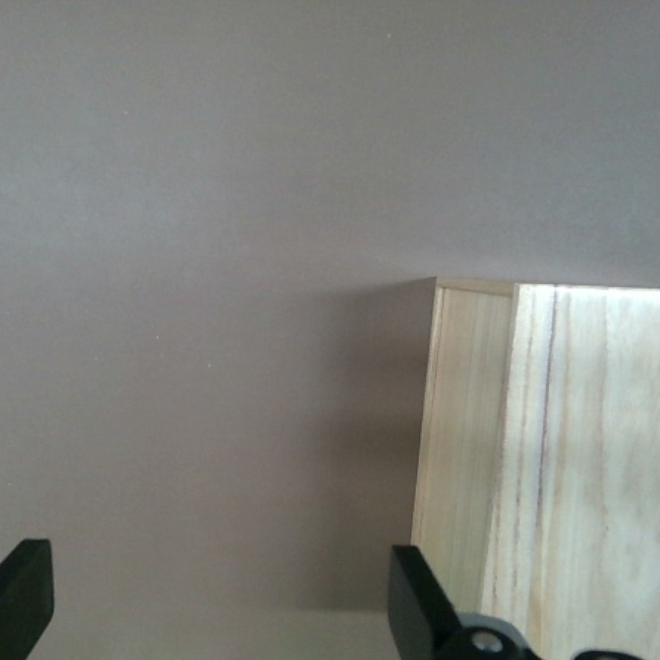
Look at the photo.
* **fingertip-to-wooden box seen at column 570, row 502 distance (cm):** 39.7
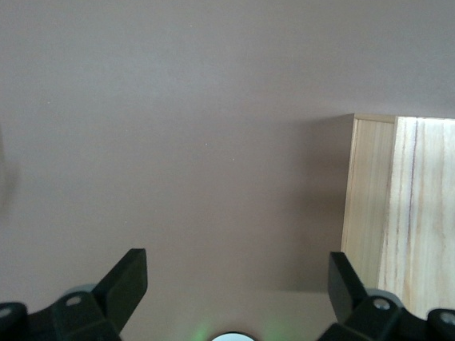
* **fingertip-to-wooden box seen at column 426, row 236 distance (cm):** 40.9
